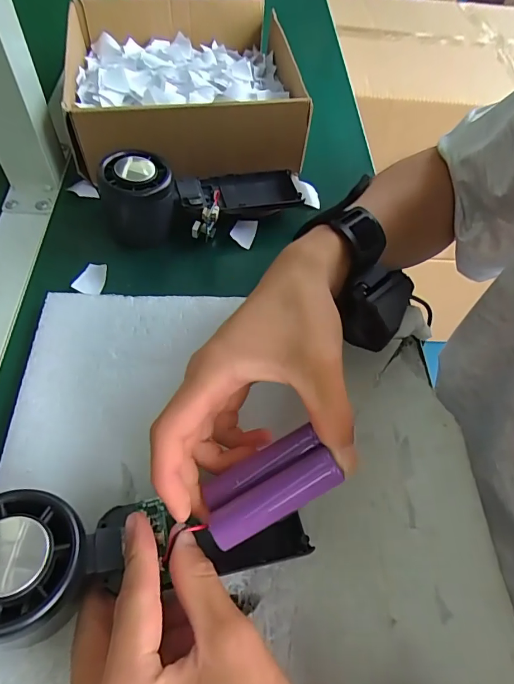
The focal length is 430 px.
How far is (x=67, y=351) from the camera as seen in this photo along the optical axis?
0.283 metres

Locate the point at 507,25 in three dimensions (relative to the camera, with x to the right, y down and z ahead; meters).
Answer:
(0.520, -0.659, 0.885)

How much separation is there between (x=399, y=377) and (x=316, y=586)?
144 millimetres

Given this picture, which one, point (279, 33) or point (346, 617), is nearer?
point (346, 617)

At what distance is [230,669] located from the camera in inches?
6.10

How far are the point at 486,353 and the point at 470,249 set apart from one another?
85 millimetres

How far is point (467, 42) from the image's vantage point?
0.865 metres

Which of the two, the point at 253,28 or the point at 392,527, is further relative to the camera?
the point at 253,28

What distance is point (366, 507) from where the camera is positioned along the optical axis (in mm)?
251

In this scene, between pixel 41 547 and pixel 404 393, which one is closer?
pixel 41 547

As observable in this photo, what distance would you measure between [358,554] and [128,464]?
14.1cm

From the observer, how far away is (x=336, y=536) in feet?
0.795

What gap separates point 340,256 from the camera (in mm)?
254

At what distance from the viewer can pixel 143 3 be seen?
442 millimetres

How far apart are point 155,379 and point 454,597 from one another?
21.1cm

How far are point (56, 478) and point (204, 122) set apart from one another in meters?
0.288

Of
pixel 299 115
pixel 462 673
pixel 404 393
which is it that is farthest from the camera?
pixel 299 115

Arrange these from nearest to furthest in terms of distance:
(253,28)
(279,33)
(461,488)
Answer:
(461,488) → (279,33) → (253,28)

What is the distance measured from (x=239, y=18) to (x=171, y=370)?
44.1 centimetres

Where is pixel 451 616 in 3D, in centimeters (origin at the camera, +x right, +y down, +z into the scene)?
(10.1, 14.2, 22.2)

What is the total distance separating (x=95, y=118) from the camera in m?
0.329

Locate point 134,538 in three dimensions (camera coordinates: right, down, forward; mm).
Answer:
(-54, 87, 191)

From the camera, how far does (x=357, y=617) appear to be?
0.222 meters
